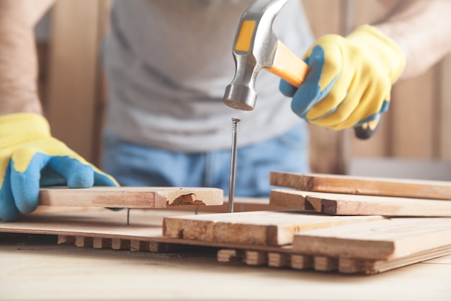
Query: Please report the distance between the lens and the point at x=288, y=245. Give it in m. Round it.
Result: 0.76 meters
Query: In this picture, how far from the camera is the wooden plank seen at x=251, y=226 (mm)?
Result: 754 millimeters
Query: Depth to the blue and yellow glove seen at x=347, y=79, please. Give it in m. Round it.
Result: 0.99 meters
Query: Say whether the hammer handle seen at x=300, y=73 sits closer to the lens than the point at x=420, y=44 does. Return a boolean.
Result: true
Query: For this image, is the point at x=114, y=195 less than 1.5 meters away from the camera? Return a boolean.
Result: true
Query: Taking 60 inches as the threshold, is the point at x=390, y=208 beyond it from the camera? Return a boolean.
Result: false
